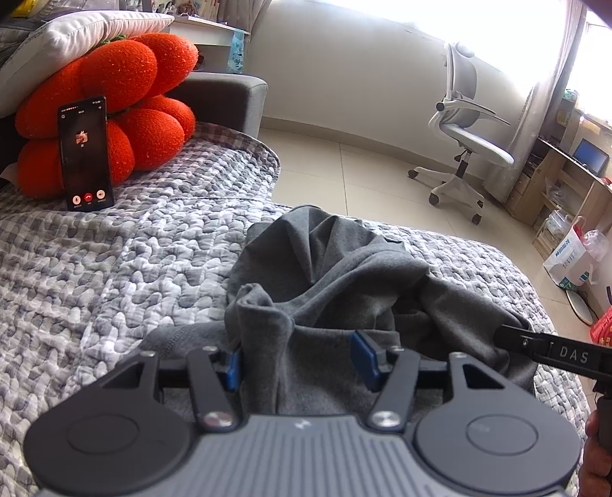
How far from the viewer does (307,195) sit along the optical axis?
1292mm

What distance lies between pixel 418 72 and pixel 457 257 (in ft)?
6.356

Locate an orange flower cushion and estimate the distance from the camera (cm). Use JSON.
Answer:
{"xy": [126, 111], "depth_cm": 37.0}

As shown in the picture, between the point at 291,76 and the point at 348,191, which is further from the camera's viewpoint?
the point at 291,76

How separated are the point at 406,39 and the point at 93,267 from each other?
2.210m

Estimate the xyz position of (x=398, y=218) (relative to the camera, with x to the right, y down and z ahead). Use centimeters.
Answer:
(46.3, -24.8, 130.8)

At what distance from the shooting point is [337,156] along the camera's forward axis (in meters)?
1.751

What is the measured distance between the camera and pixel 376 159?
187.7 cm

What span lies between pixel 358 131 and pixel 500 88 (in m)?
1.245

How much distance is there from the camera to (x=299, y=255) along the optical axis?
0.750 ft

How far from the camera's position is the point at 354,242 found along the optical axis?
0.245 meters

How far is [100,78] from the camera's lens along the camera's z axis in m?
0.248

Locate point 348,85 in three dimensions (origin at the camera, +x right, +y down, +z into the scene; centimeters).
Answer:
(32.7, -129.9, 170.5)

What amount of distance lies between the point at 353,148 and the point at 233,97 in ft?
5.209

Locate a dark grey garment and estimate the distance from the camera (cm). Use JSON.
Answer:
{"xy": [344, 283], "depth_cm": 18.1}

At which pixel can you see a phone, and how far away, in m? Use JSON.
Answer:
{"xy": [86, 153], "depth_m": 0.281}

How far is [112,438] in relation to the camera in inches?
1.88

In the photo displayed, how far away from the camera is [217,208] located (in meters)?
0.340

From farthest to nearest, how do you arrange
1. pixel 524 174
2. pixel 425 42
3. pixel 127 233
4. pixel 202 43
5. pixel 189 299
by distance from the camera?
pixel 524 174 → pixel 425 42 → pixel 202 43 → pixel 127 233 → pixel 189 299

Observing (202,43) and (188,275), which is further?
(202,43)
